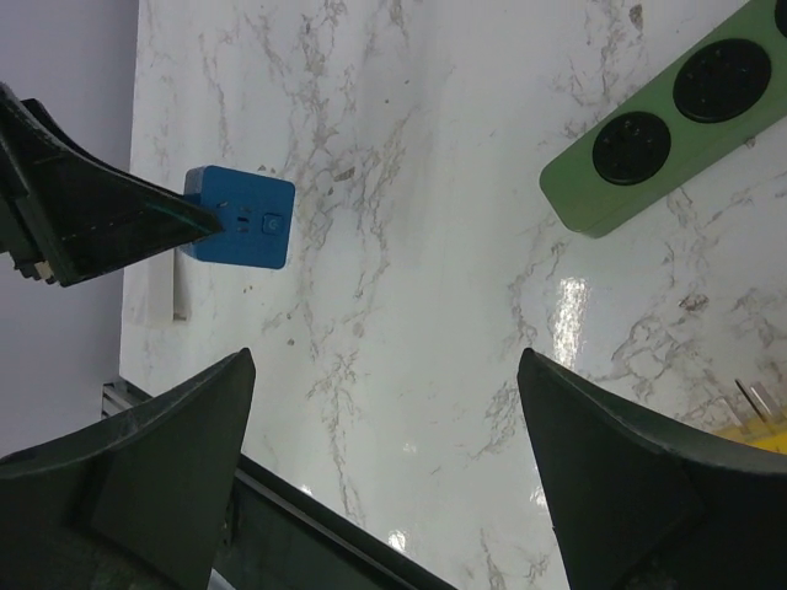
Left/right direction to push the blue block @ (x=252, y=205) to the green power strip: right.
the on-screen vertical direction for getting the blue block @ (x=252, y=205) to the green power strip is up
